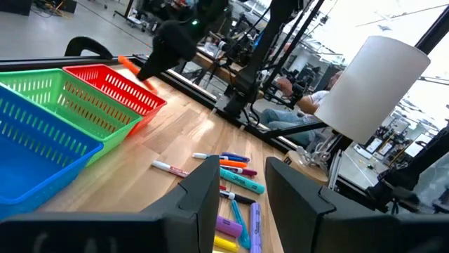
Where do I need to move, side to side and up and down, to be pointing at the red basket at pixel <97, 74>? Roughly is fine. 11 inches left and 0 inches up, then it's aligned.
To point my fingers straight at the blue marker at pixel <243, 239>, up or down in my image? Direction: down.
how far to the blue basket at pixel <47, 150> from the fingertips
Roughly is fine. 11 inches from the fingertips.
If you want to line up with the green basket at pixel <78, 104>, is it a left or a right move? Left!
From the end effector's own viewpoint, up or down to point at the teal marker at pixel <231, 176>? Go down to aim at the teal marker at pixel <231, 176>.
find the forward offset of the green basket at pixel <78, 104> from the fingertips along the gripper's pointing direction
Roughly is fine. About 10 inches, forward only.
Give the along-axis distance from the fingertip plane to the blue marker at pixel <243, 239>. Roughly is fine. Approximately 6 inches.
